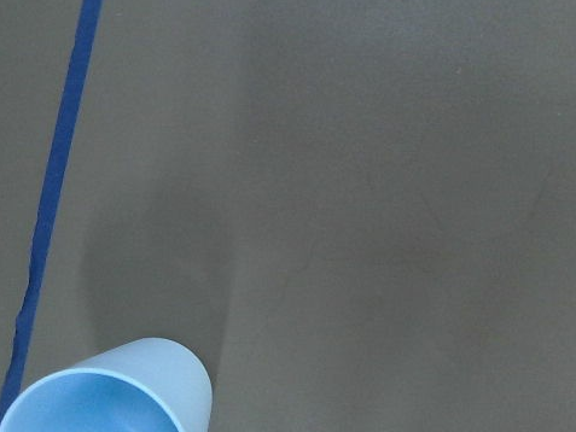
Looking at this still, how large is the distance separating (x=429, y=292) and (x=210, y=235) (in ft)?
0.364

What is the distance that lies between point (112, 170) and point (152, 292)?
0.214 feet

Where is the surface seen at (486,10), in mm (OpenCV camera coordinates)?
(92, -96, 265)

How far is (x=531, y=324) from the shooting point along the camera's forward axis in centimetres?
27.1

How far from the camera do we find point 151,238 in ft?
0.920

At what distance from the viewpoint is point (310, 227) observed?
0.275 meters

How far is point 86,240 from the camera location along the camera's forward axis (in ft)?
0.927

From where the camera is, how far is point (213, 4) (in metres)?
0.273

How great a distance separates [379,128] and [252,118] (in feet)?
0.202

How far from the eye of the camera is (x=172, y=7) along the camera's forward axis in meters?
0.274

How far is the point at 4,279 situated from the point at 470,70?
256 millimetres

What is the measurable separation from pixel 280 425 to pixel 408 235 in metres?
0.115

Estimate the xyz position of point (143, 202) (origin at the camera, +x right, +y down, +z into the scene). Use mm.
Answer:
(-73, -7, 280)

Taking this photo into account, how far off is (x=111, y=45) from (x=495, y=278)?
0.220 meters

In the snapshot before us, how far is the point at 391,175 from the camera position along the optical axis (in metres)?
0.272

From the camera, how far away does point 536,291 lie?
0.886 ft

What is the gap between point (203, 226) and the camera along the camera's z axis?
279 millimetres

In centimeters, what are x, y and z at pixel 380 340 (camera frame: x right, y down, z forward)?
(4.6, 6.2, 27.6)
